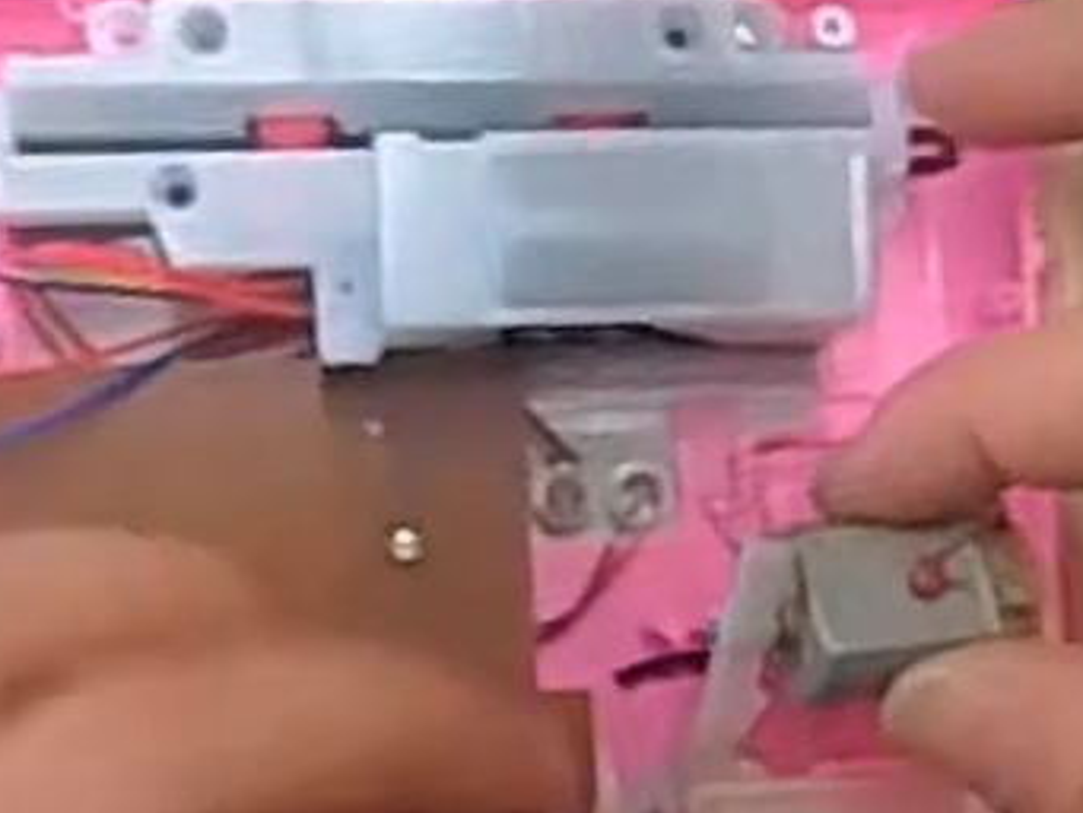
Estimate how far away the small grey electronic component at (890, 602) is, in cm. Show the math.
Edge pixels: (782, 613), (1037, 611)
Physical span ≈ 2.6 cm
Span in pixels = √((1037 − 782)² + (613 − 611)²) = 255 px
Focal length ≈ 2410 px
Distance from the camera = focal length × physical span ÷ span in pixels = 2410 × 2.6 ÷ 255 = 24.6 cm
